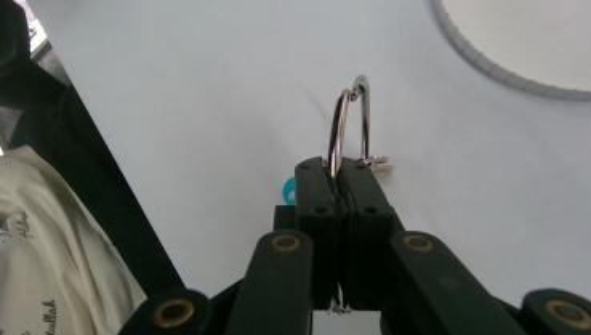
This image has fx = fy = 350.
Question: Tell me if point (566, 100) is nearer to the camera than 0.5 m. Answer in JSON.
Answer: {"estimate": true}

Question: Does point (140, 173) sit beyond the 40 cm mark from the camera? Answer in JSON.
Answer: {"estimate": false}

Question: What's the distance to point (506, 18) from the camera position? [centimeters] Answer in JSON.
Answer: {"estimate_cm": 18.9}

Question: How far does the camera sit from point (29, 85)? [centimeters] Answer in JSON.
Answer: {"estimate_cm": 46.7}

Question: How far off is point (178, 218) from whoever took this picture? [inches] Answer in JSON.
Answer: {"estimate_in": 10.2}

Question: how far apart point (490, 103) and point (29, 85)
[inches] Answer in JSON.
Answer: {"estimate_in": 21.4}

